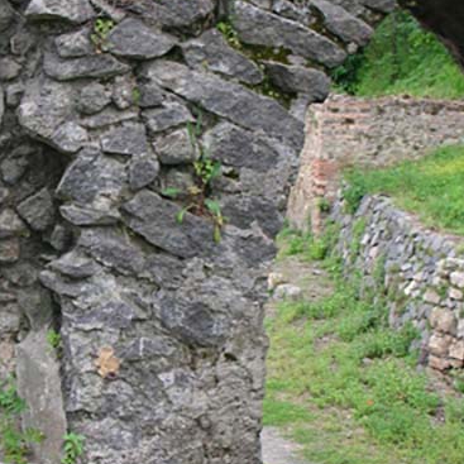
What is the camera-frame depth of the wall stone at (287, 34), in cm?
336.1
